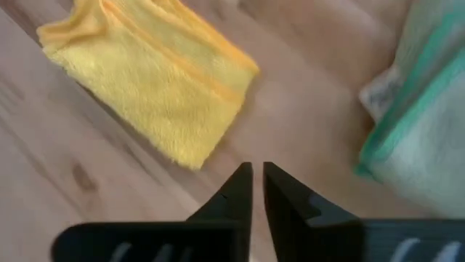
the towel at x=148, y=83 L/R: Left
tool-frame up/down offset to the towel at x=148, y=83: 0.027m up
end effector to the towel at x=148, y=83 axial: 0.087m
